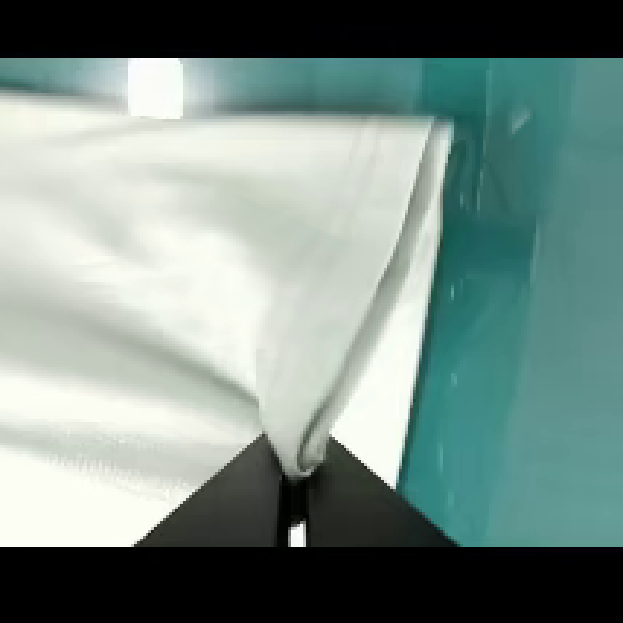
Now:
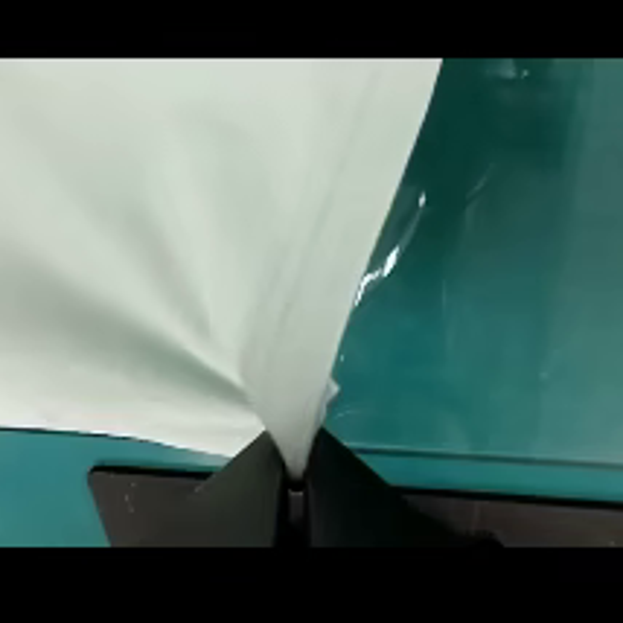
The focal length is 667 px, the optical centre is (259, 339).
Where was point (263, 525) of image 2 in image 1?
on the gripper
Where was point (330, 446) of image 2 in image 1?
on the gripper
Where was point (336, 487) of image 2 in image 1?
on the gripper
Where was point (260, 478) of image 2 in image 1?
on the gripper
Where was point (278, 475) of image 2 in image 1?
on the gripper
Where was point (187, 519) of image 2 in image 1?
on the gripper
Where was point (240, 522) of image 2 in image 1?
on the gripper
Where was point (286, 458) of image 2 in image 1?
on the gripper
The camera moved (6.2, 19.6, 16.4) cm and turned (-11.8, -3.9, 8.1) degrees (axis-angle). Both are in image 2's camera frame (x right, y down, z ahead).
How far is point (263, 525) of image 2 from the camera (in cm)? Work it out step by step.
In image 1: it moves with the camera, so can't triangulate
Depth ≈ 11.0 cm
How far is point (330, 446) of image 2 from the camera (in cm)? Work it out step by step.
In image 1: it moves with the camera, so can't triangulate
Depth ≈ 14.7 cm
